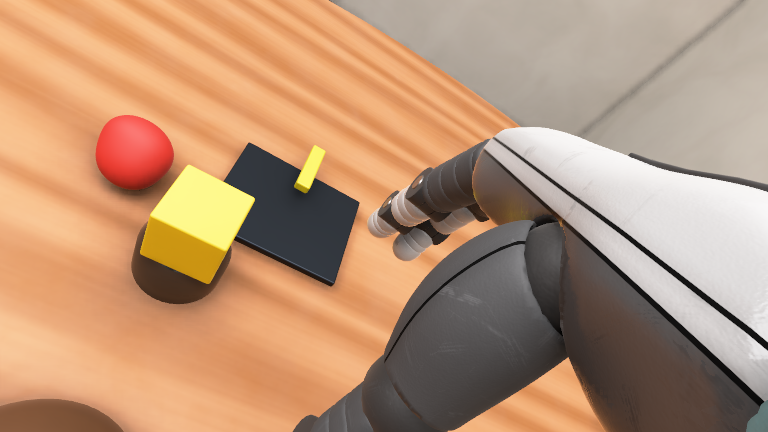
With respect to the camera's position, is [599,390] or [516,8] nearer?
[599,390]

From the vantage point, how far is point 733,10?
2.017 meters

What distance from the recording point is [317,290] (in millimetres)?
409

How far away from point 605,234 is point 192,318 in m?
0.332

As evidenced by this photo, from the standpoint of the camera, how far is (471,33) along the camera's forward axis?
230.6 centimetres

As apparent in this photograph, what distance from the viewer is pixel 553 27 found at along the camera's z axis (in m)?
2.214

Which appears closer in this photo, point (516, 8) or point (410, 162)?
point (410, 162)

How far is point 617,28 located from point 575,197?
251.0 centimetres

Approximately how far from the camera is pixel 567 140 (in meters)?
0.108

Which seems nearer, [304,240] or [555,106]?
[304,240]

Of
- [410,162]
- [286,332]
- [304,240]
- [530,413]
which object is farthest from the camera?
[410,162]

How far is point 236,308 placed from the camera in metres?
0.362

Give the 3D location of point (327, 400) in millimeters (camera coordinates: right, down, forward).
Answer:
(-45, 146, 359)

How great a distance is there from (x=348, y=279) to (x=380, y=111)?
10.76 inches

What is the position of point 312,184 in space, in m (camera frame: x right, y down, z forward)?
(-0.074, -0.032, 0.466)

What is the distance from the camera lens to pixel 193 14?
20.84 inches

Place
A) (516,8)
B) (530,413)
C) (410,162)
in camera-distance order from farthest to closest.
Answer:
(516,8) → (410,162) → (530,413)

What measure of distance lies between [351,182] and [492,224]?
0.210 m

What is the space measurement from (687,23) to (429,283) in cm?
260.2

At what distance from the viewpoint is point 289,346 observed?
0.367 m

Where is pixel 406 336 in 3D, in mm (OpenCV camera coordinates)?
(5, 25, 95)

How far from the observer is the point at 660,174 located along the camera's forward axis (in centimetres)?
7.7

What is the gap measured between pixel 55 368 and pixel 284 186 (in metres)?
0.231
